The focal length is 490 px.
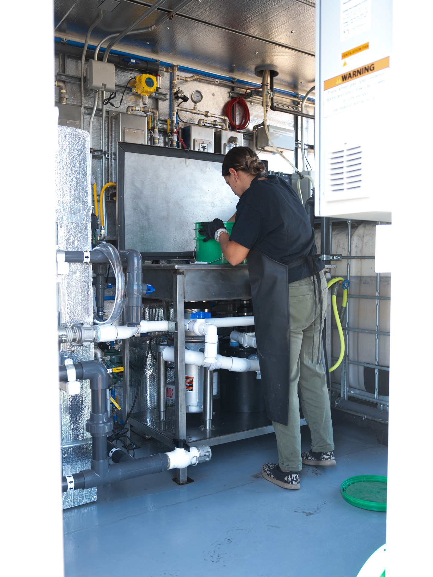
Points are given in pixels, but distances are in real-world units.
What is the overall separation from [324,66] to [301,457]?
6.01ft

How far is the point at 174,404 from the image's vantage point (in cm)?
275

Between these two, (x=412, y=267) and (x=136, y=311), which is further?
(x=136, y=311)

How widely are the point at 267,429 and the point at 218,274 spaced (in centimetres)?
85

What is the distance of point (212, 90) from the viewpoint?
3908 millimetres

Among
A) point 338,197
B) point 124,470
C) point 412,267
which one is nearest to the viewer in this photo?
point 412,267

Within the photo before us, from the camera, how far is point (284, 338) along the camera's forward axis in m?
2.13

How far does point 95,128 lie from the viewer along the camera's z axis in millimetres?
3342

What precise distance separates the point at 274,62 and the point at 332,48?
9.97 ft

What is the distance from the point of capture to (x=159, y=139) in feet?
11.9

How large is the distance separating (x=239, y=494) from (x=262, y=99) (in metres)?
3.17

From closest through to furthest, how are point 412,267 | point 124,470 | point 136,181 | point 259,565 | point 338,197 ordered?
point 412,267 < point 338,197 < point 259,565 < point 124,470 < point 136,181

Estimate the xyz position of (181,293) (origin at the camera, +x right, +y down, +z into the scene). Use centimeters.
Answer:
(-16, 2, 223)

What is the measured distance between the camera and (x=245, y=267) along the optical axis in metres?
2.45

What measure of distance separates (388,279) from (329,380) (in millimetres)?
656

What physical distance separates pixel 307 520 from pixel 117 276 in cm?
121

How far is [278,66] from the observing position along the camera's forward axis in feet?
12.6

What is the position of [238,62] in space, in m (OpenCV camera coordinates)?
(0.17, -1.74, 3.74)

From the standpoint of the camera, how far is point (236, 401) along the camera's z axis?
2.79m

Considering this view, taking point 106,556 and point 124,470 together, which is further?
point 124,470

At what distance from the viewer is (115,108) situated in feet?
11.2

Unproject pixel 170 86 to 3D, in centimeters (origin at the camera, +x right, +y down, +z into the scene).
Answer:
(-34, -150, 362)
